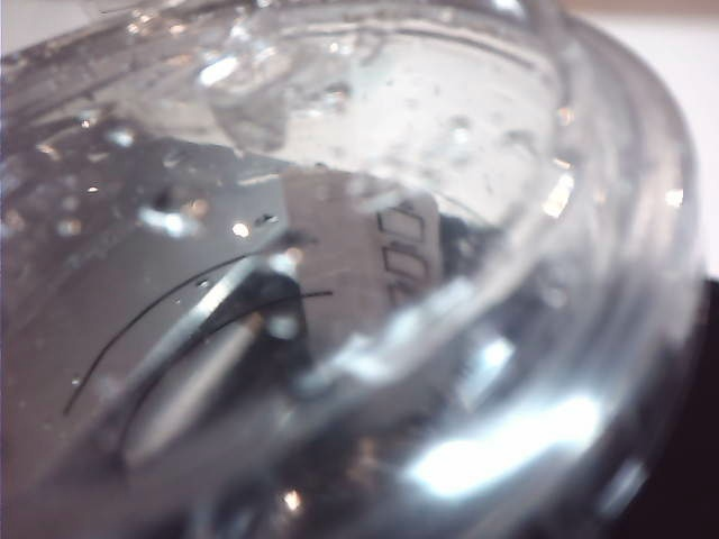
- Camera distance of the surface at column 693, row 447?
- 14.3 centimeters
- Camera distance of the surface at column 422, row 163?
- 28.8 centimeters
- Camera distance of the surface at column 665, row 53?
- 31.6 centimeters
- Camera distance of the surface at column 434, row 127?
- 31.1 centimeters
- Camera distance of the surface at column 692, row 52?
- 31.0 centimeters
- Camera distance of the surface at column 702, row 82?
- 28.4 centimeters
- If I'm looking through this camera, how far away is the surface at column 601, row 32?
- 34.5 centimeters
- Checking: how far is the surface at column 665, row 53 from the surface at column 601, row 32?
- 4.7 centimeters
